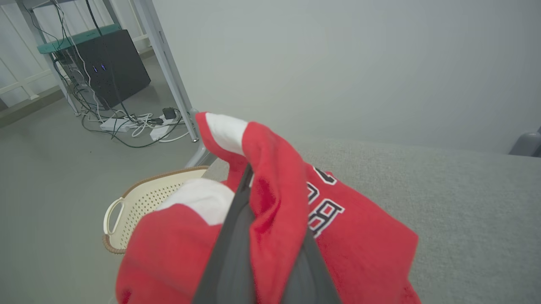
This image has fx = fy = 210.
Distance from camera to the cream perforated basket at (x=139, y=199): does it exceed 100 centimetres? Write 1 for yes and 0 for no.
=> 0
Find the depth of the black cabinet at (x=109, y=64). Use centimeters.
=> 143.9 centimetres.
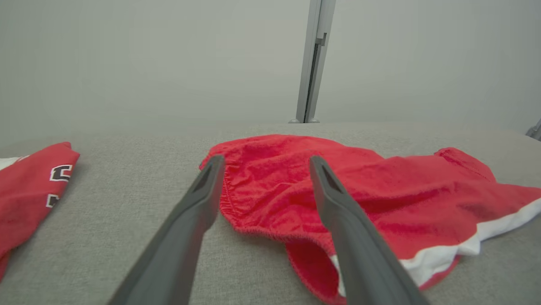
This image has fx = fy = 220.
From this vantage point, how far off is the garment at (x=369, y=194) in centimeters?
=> 19.6 centimetres.
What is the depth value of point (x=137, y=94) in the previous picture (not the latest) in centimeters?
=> 165.6 centimetres.
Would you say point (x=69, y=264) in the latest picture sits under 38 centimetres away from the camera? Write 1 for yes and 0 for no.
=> 1
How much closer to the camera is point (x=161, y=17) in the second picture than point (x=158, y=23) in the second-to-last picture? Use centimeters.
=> 8.7 centimetres.
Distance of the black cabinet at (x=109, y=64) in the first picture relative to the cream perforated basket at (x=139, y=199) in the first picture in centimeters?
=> 132.2 centimetres.
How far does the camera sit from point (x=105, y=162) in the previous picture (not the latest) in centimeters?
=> 102.1 centimetres.
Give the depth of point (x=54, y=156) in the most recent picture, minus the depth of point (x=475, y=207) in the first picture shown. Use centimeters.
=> 5.0 centimetres.
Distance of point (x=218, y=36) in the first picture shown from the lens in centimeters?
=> 56.2 centimetres.
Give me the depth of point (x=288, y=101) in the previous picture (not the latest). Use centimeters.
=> 61.3 centimetres.
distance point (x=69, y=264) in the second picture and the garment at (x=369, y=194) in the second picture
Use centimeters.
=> 25.5 centimetres.
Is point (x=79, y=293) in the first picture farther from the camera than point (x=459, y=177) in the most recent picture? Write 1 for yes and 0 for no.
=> 1
